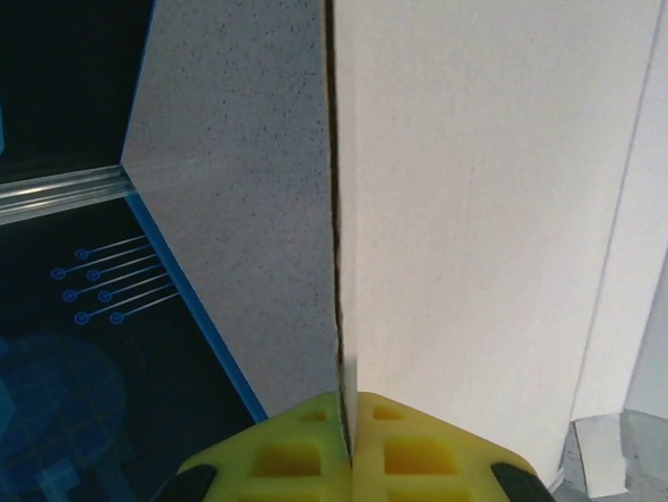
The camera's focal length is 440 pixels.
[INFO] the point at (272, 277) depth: 48.1 centimeters
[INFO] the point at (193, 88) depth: 47.8 centimeters
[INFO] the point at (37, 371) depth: 55.6 centimeters
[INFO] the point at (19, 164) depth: 60.3 centimeters
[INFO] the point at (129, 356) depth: 61.7 centimeters
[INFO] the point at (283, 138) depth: 39.9 centimeters
